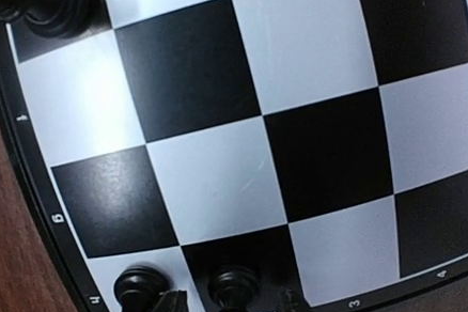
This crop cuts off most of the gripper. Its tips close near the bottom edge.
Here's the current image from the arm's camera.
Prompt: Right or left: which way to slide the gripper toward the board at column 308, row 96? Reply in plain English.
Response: To line up with the board, the gripper must shift right.

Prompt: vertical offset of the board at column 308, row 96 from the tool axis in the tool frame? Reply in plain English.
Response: For the arm to point straight at the board at column 308, row 96, its up/down shift in the tool frame is 5.5cm up.

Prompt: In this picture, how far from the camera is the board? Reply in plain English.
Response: The board appears at a camera distance of 9.0cm.

